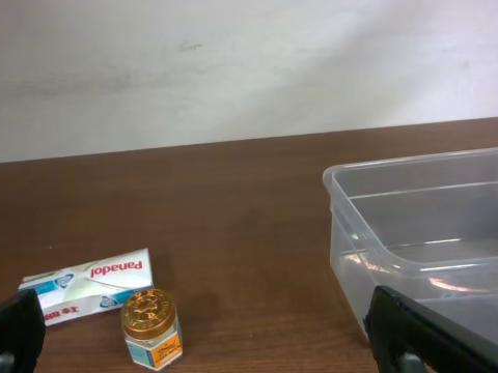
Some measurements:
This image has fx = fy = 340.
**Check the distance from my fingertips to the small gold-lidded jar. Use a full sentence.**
From the end effector fingertips to the small gold-lidded jar it is 15.7cm.

